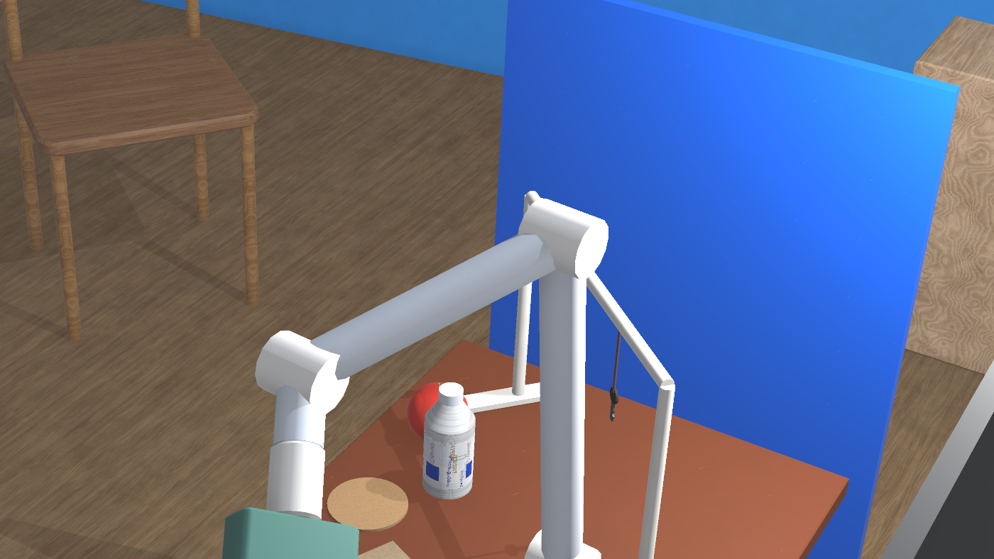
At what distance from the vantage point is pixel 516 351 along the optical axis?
229.2cm

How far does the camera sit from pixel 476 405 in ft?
7.563

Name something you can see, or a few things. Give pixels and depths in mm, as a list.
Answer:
- key (614, 401): 1997 mm

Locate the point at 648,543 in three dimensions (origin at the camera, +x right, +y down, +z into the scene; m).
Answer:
(0.171, 0.298, 1.950)

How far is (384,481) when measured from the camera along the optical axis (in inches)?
85.62

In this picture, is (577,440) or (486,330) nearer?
(577,440)

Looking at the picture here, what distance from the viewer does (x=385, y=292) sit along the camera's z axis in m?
3.765

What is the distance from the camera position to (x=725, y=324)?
7.694ft

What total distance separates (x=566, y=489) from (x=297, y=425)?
353 millimetres

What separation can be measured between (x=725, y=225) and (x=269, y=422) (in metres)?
1.357

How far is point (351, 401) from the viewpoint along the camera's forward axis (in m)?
3.427

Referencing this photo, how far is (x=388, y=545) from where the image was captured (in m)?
2.040

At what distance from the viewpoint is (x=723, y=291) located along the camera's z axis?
2.322 m

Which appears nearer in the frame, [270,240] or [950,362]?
[950,362]

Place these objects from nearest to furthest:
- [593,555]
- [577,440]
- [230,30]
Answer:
[577,440] → [593,555] → [230,30]

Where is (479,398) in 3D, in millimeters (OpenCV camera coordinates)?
(-23, 159, 2319)

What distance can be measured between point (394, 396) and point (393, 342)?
1.923 metres

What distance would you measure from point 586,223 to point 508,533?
0.674m
